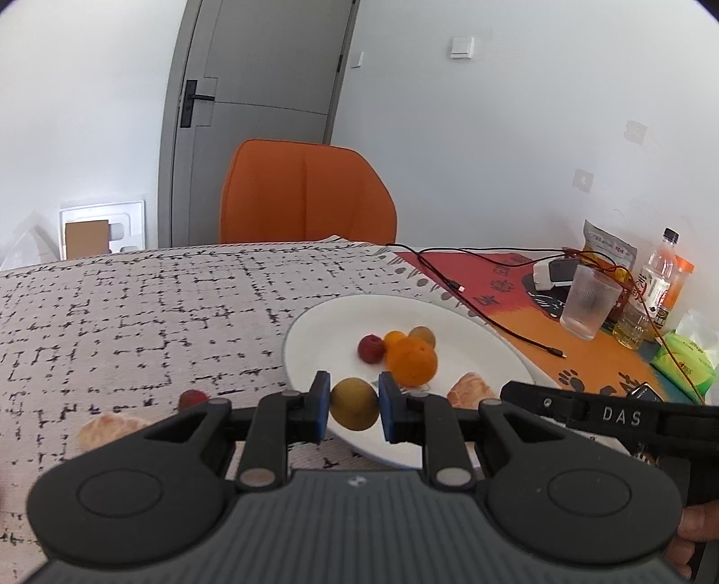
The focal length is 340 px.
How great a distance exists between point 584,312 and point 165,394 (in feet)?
1.797

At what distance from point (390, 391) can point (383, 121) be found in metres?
1.424

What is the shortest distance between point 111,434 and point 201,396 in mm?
69

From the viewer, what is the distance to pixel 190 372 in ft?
0.778

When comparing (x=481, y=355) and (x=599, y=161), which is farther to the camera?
(x=599, y=161)

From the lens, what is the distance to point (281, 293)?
1.211ft

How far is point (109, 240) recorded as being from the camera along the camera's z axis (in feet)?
4.147

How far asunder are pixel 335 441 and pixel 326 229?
0.693 metres

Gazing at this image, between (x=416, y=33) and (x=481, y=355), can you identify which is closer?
(x=481, y=355)

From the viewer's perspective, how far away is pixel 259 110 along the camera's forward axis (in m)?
1.398

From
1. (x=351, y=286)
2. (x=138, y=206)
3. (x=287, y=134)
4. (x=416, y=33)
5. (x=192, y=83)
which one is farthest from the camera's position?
(x=287, y=134)

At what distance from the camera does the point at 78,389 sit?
0.180 meters

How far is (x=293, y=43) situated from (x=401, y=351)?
170.5cm

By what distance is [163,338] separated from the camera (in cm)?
25.8

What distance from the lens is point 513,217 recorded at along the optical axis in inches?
34.19

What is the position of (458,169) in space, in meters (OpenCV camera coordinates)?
(0.333, -0.433, 1.011)

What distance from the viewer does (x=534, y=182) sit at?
78.8cm

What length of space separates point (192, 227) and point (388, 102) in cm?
109.6

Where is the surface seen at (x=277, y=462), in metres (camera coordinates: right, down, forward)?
(-0.017, 0.035, 0.064)

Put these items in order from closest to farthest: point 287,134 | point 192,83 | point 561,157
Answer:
point 561,157, point 192,83, point 287,134

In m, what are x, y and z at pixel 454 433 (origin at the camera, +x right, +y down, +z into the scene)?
(0.025, 0.034, 0.077)

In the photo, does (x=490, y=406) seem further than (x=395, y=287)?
No

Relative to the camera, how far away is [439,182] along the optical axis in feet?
3.580
